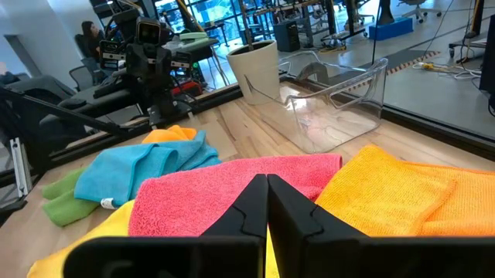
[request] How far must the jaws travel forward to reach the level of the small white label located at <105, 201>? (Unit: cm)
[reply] I'd say 24.2cm.
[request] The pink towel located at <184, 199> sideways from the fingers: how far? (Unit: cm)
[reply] Maybe 8.6cm to the left.
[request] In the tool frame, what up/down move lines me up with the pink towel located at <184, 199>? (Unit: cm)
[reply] It's 11.7cm down in the gripper's frame.
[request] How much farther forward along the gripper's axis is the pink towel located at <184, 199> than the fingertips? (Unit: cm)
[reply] 16.1cm from the fingertips.
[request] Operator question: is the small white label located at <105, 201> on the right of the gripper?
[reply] No.
